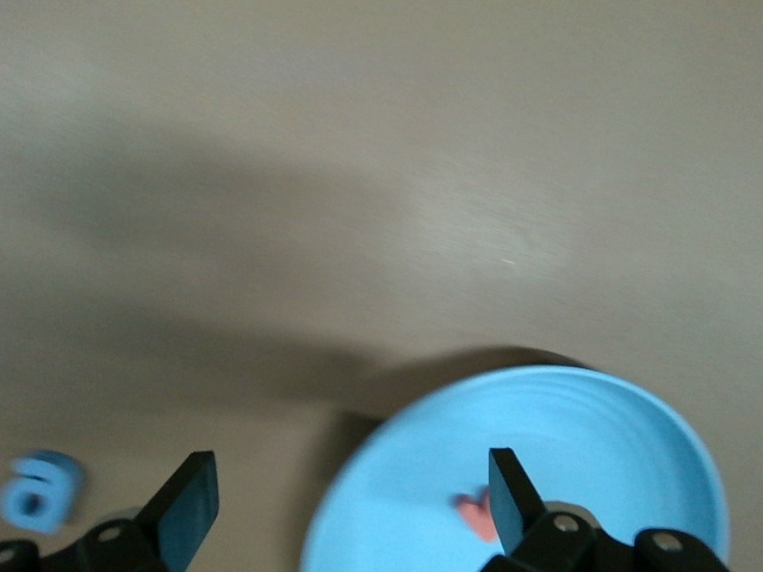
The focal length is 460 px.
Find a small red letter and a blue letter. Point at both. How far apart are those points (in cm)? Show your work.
Small red letter: pixel (475, 515), depth ≈ 21.6 cm
Blue letter: pixel (43, 489), depth ≈ 19.7 cm
Offset in the image plane ≈ 19.1 cm
Depth offset = 21.6 − 19.7 = 1.9 cm
Straight-line distance = √(offset in the image plane² + depth offset²) = √(19.1² + 1.9²) = 19.2 cm
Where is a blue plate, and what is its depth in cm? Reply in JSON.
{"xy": [572, 428], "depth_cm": 21.8}
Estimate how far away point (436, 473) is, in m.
0.215
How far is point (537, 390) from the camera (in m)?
0.212
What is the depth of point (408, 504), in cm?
21.6
